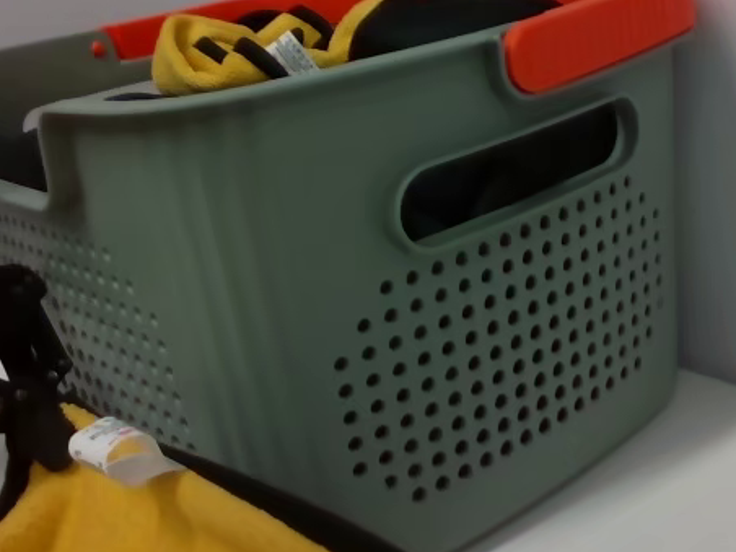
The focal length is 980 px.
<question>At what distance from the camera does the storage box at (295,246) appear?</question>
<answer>roughly 29.8 cm</answer>
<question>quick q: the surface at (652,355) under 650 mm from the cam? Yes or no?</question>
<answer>yes</answer>
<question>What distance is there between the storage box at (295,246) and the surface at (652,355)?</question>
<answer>roughly 18.8 cm</answer>
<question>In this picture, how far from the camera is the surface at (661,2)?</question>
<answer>roughly 35.1 cm</answer>
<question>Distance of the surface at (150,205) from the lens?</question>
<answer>roughly 30.0 cm</answer>
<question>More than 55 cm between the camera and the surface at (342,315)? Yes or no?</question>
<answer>no</answer>
